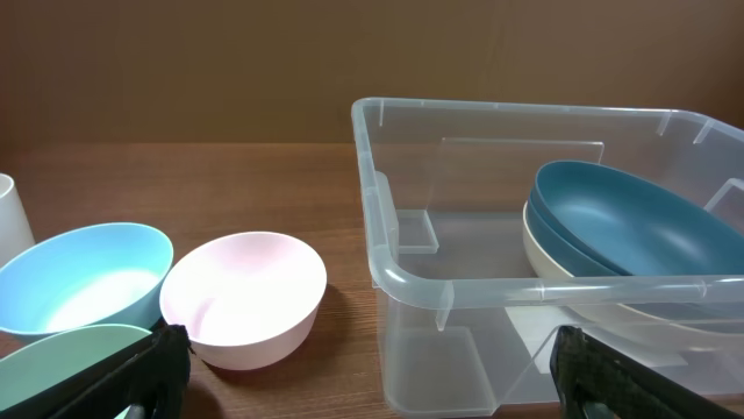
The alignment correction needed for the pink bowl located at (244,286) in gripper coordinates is 11.2 cm left and 13.3 cm down.
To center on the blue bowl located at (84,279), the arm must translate left.
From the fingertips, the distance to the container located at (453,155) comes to 34.0 cm.
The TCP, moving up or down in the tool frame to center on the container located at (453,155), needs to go 5.5 cm down.
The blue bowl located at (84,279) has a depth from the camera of 32.5 cm.
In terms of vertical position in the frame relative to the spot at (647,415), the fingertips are further up.
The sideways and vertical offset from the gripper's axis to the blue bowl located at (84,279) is 25.1 cm left and 12.5 cm down.
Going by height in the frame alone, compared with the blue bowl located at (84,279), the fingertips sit lower.
